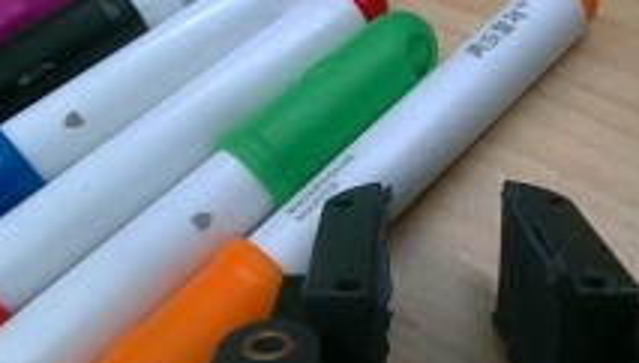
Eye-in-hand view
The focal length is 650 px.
### Tell me the distance from the viewpoint to the spot at pixel (142,34). Report lengths in cm. Format: JSON
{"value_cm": 13.4}

### Need depth of the orange-capped marker @ (439,121) from the camera. Report lengths in cm. Format: JSON
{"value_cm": 11.6}

### Not the pixel distance, the real one: how far is the orange-capped marker @ (439,121) from the spot at pixel (289,160), in cm? Format: JSON
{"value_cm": 2.8}

